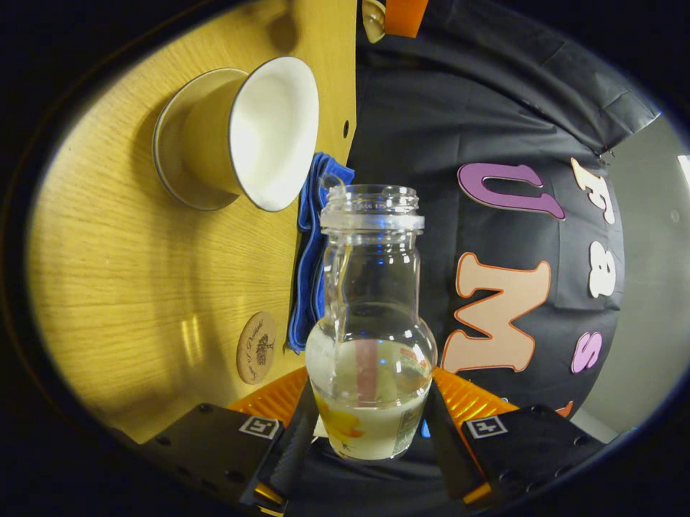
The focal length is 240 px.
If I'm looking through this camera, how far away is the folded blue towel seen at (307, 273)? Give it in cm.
about 34 cm
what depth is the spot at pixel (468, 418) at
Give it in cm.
about 7 cm
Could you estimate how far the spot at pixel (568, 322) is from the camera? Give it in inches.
about 18 in
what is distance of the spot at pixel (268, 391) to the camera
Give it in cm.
about 10 cm
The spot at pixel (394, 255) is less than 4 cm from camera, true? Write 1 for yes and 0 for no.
0
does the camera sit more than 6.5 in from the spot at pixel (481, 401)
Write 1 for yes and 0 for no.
0
